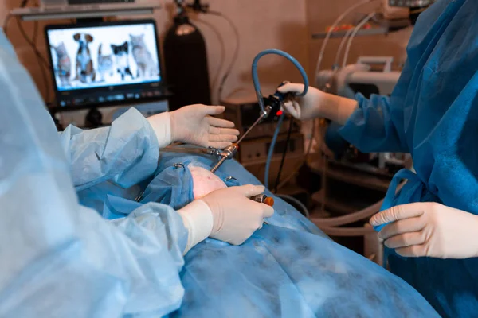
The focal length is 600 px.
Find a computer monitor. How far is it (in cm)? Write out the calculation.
Location: (104, 63)
Opposite edges: (50, 62), (159, 63)
Size in the image = √((159 - 50)² + (63 - 62)²) = 109 px
True size ≈ 40.2 cm
Distance from the camera = focal length · true size / size in the image = 600 · 40.2 / 109 = 221.3 cm
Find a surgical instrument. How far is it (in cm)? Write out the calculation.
Location: (265, 103)
Opposite edges: (214, 172), (291, 56)
Size in the image = √((291 - 214)² + (172 - 56)²) = 139 px
True size ≈ 36.2 cm
Distance from the camera = focal length · true size / size in the image = 600 · 36.2 / 139 = 156.3 cm
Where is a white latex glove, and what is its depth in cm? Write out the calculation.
Location: (225, 215)
Opposite edges: (185, 226), (268, 205)
Size in the image = √((268 - 185)² + (226 - 205)²) = 86 px
True size ≈ 16.9 cm
Distance from the camera = focal length · true size / size in the image = 600 · 16.9 / 86 = 117.9 cm
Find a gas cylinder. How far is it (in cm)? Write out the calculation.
Location: (186, 64)
Opposite edges: (181, 13), (190, 103)
Size in the image = √((190 - 181)² + (103 - 13)²) = 90 px
True size ≈ 36.1 cm
Distance from the camera = focal length · true size / size in the image = 600 · 36.1 / 90 = 240.7 cm
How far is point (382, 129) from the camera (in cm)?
151.5
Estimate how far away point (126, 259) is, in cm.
103.3
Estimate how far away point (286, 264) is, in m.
1.177
